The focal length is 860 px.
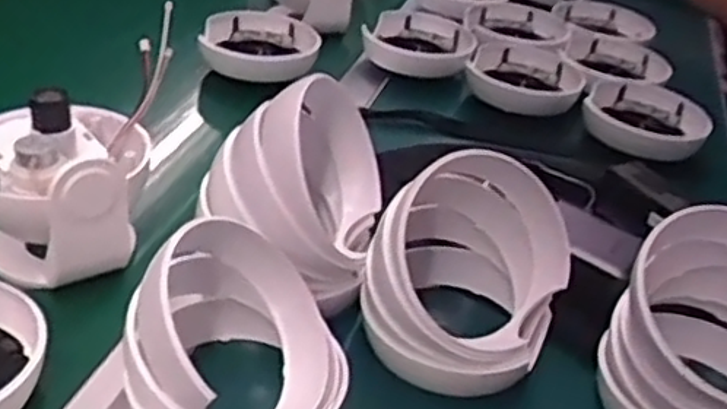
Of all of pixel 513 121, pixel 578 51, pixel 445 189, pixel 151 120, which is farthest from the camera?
pixel 151 120

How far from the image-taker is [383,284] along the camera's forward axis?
1.684ft

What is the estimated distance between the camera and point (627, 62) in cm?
99.5

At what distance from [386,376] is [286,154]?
5.69 inches

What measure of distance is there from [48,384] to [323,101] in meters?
0.25

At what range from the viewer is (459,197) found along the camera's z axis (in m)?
0.56

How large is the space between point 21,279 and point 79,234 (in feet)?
0.20

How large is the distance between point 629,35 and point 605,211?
498 millimetres

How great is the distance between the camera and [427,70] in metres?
0.88

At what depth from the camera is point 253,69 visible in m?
0.82

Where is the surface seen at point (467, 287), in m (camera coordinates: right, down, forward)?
(0.072, 0.057, 0.596)

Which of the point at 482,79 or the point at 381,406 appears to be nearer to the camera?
the point at 381,406

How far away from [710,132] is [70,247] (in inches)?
23.29

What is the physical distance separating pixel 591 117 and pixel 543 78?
122 mm

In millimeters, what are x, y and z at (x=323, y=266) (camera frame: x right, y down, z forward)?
(-24, 37, 516)

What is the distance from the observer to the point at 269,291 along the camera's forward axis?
0.50 meters

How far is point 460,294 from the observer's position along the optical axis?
1.959ft

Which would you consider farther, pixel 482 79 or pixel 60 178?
pixel 482 79

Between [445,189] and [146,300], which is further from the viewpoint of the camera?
[445,189]

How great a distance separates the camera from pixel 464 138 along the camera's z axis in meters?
0.80

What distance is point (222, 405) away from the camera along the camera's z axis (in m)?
0.52

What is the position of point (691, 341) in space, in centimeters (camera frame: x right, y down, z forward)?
(21.6, 9.0, 56.9)

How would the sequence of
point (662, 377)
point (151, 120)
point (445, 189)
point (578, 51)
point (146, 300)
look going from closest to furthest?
point (146, 300) < point (662, 377) < point (445, 189) < point (578, 51) < point (151, 120)
